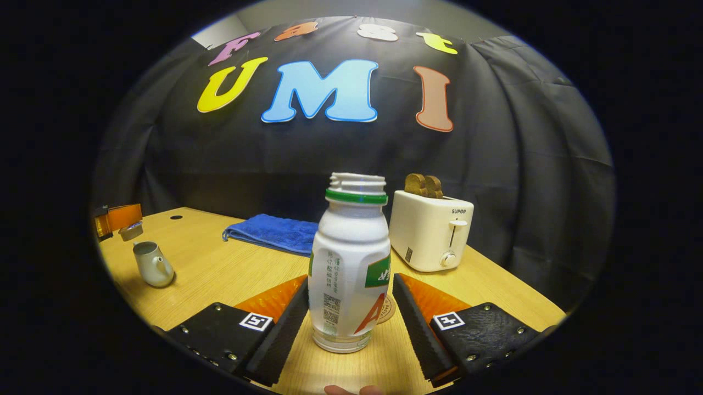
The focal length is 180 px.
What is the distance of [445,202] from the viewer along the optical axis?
10.43 inches

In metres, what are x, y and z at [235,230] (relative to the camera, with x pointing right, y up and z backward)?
(-0.281, -0.078, -0.350)

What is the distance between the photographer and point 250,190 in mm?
482

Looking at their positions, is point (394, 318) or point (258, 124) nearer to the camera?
point (394, 318)

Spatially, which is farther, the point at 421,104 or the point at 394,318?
the point at 421,104

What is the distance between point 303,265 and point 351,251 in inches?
10.55

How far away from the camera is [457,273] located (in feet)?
0.944

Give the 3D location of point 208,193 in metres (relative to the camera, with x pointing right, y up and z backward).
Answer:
(-0.541, 0.033, -0.492)

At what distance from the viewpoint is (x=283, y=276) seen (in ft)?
0.846

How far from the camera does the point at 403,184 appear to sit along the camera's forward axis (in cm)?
48.9

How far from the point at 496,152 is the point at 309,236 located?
650mm

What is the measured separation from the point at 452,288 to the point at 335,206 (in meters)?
0.290

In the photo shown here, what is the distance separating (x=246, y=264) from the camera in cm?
26.8

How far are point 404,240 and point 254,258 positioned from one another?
1.035 ft

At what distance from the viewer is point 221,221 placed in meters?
0.464

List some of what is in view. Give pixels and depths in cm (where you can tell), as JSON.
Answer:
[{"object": "capless white water bottle", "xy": [351, 269]}, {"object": "lid", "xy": [130, 231]}, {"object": "white toaster", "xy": [431, 230], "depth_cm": 27.3}, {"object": "folded blue towel", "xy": [272, 231], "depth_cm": 37.8}, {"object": "wooden table", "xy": [219, 269], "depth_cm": 22.6}, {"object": "round coaster", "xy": [388, 310], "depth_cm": 19.4}]

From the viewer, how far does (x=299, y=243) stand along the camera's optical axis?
362 millimetres
